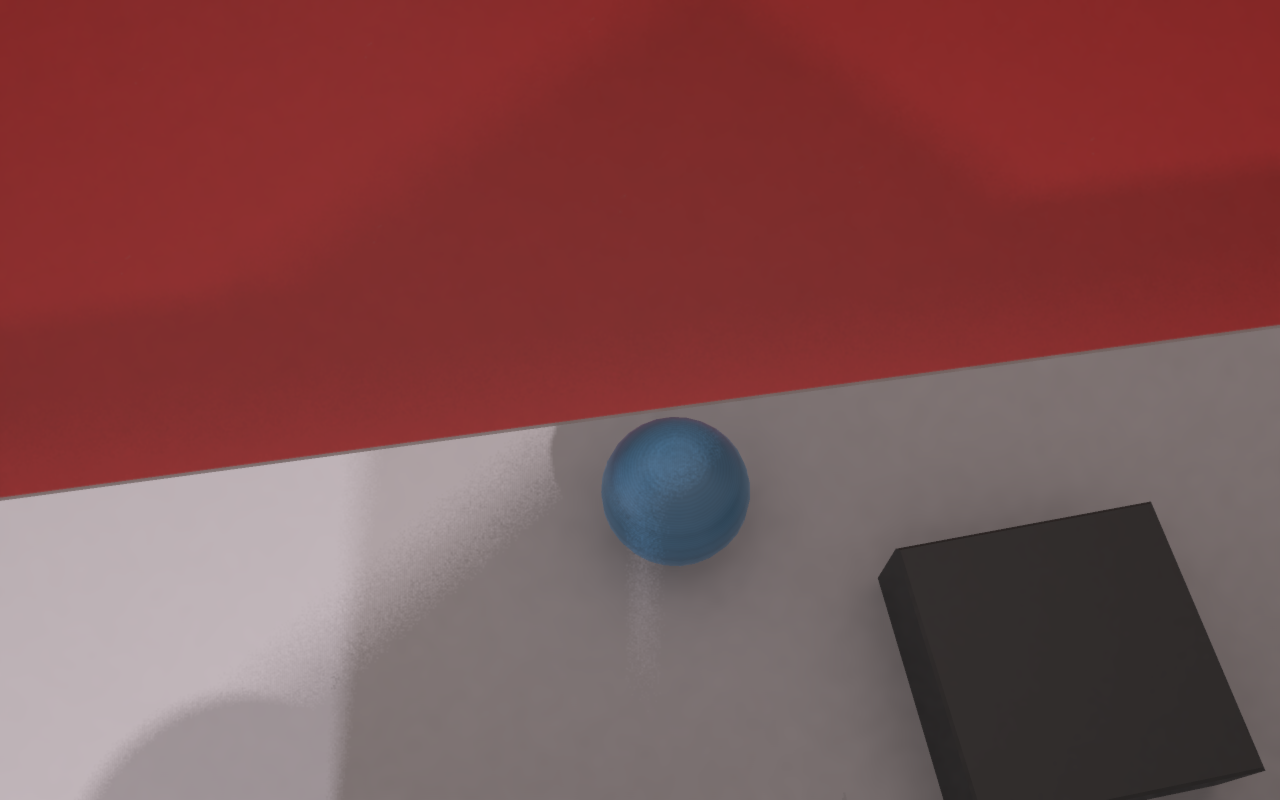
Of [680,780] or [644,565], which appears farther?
[644,565]

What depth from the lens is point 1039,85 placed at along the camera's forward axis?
3.918 ft

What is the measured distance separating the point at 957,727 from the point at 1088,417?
0.114 m

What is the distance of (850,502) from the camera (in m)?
0.316

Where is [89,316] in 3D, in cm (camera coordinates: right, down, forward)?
(-53.2, -8.1, 106.8)

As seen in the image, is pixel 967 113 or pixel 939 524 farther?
pixel 967 113

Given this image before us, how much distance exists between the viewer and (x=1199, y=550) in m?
0.309

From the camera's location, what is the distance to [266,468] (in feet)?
1.054

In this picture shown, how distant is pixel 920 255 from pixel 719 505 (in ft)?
2.864

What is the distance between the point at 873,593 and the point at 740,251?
0.821m

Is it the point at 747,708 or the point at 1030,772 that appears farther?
the point at 747,708

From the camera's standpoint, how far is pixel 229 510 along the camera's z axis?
31.5cm

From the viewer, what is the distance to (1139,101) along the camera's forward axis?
118.3 cm

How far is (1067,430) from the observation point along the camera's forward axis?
12.83 inches

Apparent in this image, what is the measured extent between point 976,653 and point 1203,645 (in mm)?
56

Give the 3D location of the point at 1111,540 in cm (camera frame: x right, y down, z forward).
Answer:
(12.1, 3.6, 28.3)

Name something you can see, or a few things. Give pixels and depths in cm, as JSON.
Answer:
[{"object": "box", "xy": [1064, 663], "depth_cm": 26.9}]

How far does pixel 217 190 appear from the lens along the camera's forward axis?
3.724 feet
